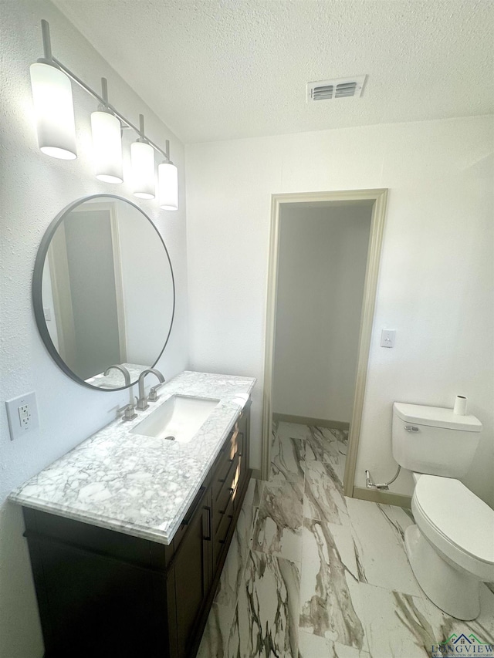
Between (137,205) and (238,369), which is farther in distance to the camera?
(238,369)

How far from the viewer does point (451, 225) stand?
1.56m

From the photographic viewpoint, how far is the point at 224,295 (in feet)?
6.45

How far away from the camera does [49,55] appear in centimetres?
80

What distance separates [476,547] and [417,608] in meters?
0.48

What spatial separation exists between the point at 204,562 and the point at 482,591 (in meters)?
1.52

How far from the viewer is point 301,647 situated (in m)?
1.16

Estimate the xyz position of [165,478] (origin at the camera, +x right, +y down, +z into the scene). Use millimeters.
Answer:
(-286, 526, 925)

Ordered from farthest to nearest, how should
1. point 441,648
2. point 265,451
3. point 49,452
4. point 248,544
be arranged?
point 265,451 > point 248,544 > point 441,648 > point 49,452

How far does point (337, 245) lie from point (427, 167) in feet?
3.55

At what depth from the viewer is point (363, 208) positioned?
2.49 meters

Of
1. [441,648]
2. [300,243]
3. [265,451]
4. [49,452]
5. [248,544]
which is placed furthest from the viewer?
[300,243]

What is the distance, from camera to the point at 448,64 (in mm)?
1119

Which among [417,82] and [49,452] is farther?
[417,82]

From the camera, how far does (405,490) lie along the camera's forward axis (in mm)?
1906

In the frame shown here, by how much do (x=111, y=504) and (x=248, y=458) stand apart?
4.40 ft

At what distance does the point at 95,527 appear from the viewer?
2.70ft

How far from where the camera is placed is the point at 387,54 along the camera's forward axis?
3.53 feet

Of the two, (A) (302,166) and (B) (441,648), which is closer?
(B) (441,648)

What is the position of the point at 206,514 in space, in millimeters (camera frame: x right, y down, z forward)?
(-169, 772, 1099)

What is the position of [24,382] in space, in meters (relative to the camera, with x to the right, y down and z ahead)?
(-0.74, 0.18, 0.88)

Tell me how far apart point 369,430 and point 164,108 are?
2399 millimetres

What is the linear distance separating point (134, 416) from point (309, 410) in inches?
84.5
